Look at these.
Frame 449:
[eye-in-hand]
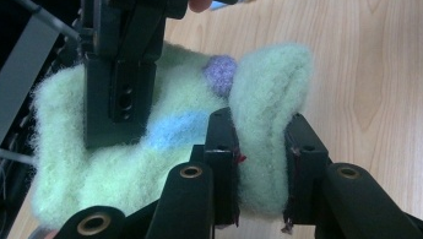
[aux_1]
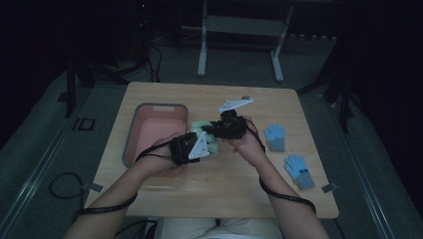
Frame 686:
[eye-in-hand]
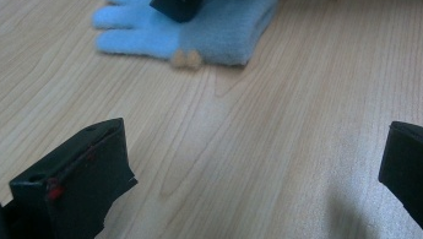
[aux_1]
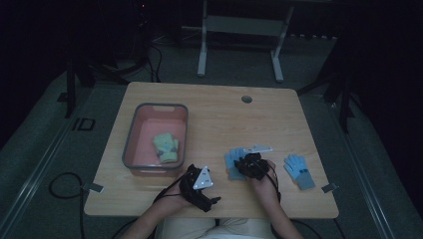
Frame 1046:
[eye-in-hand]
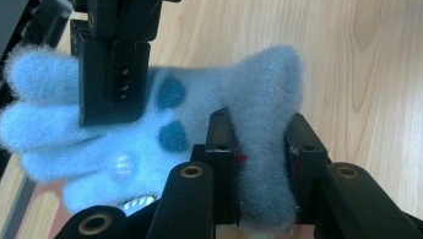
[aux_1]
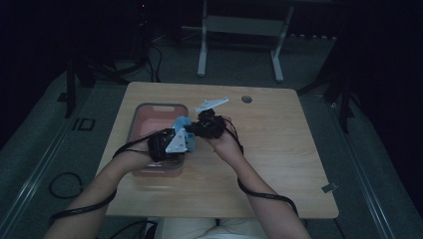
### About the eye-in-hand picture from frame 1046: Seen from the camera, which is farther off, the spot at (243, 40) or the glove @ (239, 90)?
the spot at (243, 40)

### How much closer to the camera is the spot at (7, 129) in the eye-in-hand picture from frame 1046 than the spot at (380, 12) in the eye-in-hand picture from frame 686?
58 mm

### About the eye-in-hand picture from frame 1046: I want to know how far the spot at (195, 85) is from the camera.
~104 mm

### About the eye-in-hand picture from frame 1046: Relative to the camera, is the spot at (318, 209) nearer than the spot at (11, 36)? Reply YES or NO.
YES

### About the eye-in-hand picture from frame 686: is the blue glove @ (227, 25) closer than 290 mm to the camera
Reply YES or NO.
YES

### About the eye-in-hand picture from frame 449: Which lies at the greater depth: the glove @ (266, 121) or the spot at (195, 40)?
the spot at (195, 40)

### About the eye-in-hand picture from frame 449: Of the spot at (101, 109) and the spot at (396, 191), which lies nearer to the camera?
the spot at (101, 109)

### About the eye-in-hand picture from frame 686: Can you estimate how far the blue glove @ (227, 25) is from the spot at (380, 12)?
~102 mm

